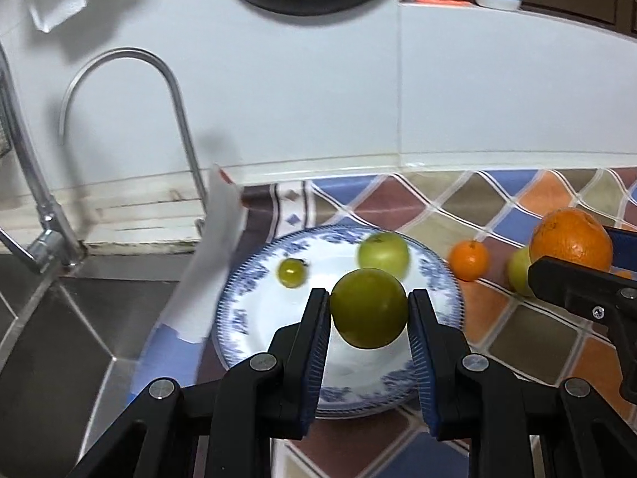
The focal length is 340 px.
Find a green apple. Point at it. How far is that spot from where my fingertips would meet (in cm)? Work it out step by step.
Where the fingertips would meet: pixel (367, 300), depth ≈ 13.1 cm
Green apple: pixel (383, 254), depth ≈ 30.0 cm
Ahead = object depth - fingertip depth = 30.0 - 13.1 = 16.9 cm
Right of the fingertips ≈ 1.4 cm
Down from the fingertips ≈ 0.3 cm
Total distance = √(ahead² + right² + down²) = √(16.9² + 1.4² + 0.3²) = 17.0 cm
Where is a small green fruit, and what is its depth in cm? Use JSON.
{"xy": [291, 273], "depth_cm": 31.2}
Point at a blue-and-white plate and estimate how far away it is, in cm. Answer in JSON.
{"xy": [243, 313], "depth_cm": 28.5}
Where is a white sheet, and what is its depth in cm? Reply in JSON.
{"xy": [210, 263], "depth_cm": 31.9}
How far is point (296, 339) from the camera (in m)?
0.09
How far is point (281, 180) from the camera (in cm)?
41.9
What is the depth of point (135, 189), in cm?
41.9
